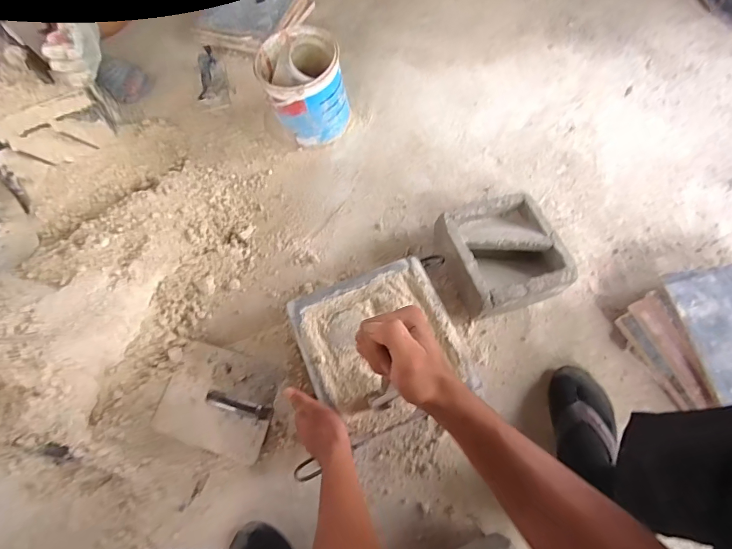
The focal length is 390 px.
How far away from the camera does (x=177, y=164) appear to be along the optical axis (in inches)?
36.58

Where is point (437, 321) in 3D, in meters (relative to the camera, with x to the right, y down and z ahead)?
(0.116, 0.075, 0.630)

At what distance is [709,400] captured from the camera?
621mm

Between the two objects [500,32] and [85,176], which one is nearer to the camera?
[85,176]

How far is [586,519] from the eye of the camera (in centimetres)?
29.3

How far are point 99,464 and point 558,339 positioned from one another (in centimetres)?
82.3

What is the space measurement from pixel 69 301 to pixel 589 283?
97.2 cm

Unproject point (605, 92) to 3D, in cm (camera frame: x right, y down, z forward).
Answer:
(58.5, -44.3, 95.0)

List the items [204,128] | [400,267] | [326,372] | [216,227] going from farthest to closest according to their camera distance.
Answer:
[204,128] > [216,227] > [400,267] > [326,372]

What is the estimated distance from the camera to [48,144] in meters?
0.80

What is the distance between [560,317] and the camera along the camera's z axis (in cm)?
76.3

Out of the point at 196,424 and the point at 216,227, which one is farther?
the point at 216,227

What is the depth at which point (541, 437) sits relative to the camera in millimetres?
666

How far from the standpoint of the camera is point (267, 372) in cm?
70.1

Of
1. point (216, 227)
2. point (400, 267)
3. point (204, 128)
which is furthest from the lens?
point (204, 128)

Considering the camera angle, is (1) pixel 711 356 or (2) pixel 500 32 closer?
(1) pixel 711 356

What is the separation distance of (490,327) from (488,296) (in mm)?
102

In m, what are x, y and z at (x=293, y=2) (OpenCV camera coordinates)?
(-0.195, -0.727, 1.044)

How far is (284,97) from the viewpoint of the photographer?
0.79 metres

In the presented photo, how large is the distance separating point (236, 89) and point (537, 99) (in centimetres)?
76.5

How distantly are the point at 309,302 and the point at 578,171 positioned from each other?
679mm

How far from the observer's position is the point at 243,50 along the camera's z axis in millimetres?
1057

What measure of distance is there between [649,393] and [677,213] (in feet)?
1.35
